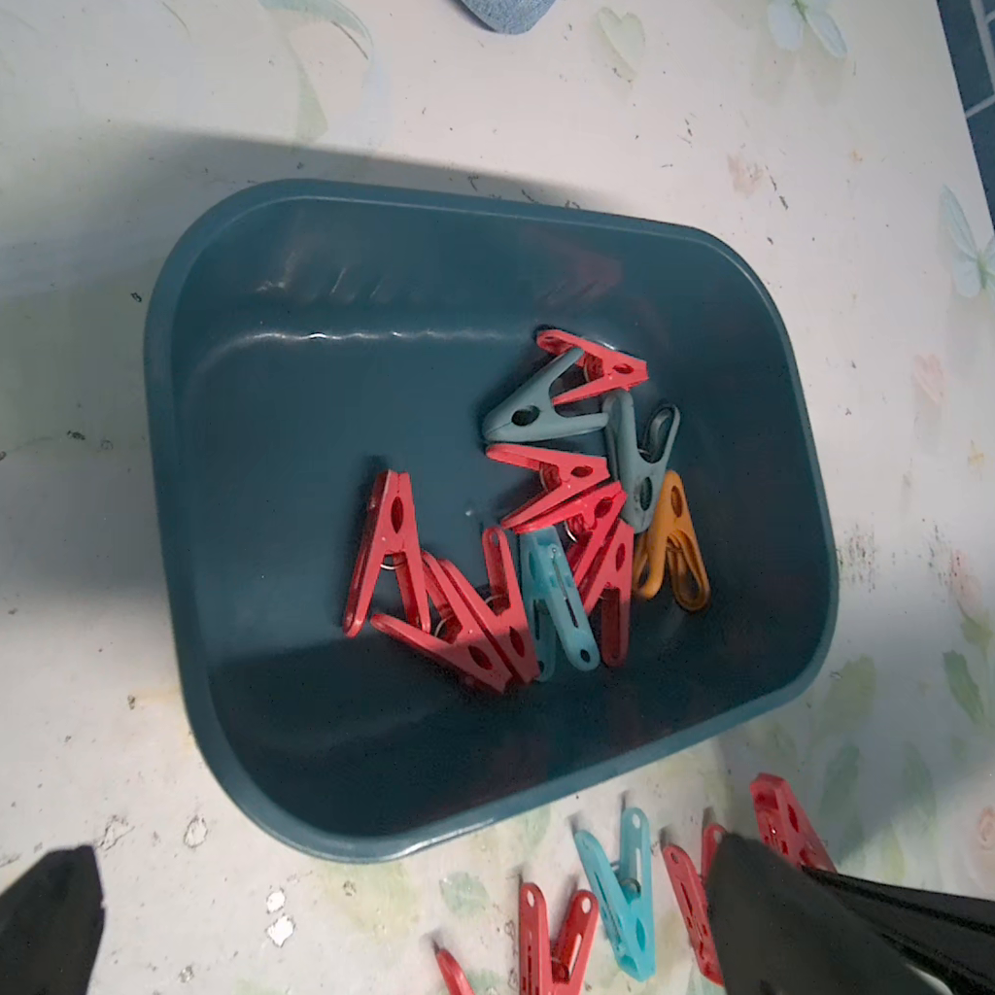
[request] Knock the end red clip located at column 783, row 821 into the red clothespin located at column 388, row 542: which way does the red clothespin go on camera, right or left?
[reply] left
[request] When pixel columns are numbered from the left, which object has the smaller column index, the red clothespin or the end red clip located at column 783, row 821?
[reply] the red clothespin
